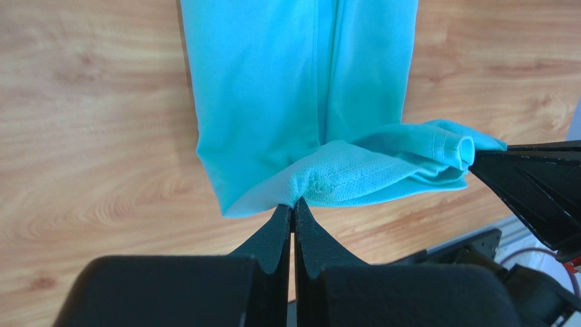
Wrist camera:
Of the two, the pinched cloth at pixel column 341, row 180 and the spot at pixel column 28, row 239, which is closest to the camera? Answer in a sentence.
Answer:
Comparing how far the pinched cloth at pixel column 341, row 180 and the spot at pixel column 28, row 239 are from the camera, the nearer is the pinched cloth at pixel column 341, row 180.
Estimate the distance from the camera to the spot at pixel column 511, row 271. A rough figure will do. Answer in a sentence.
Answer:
In this image, the depth of the spot at pixel column 511, row 271 is roughly 16 inches.
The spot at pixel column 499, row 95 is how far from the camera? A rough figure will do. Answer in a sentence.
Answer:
The scene depth at the spot at pixel column 499, row 95 is 16 inches.
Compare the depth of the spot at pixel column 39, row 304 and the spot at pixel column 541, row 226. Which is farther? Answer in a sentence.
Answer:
Out of the spot at pixel column 39, row 304 and the spot at pixel column 541, row 226, the one further from the camera is the spot at pixel column 39, row 304.
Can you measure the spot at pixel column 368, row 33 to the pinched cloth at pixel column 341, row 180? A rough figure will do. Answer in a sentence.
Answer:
The actual distance between the spot at pixel column 368, row 33 and the pinched cloth at pixel column 341, row 180 is close to 8 inches.
